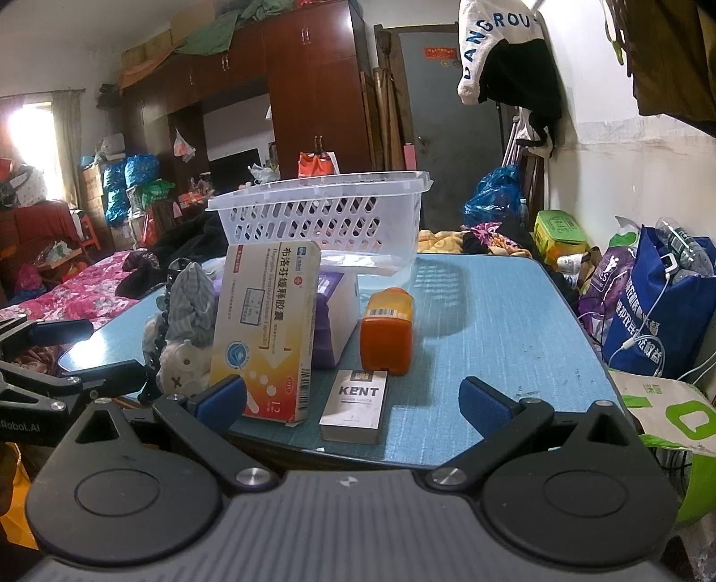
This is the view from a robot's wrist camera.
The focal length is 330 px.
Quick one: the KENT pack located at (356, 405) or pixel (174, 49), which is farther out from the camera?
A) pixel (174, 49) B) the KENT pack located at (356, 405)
A)
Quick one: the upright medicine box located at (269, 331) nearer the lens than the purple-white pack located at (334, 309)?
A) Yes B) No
A)
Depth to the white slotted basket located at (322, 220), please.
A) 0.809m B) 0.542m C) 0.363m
C)
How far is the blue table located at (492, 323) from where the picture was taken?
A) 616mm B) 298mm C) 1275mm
B)
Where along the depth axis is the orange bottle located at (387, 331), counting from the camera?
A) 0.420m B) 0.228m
B)
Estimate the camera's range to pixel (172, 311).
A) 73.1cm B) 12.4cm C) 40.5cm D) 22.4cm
D)
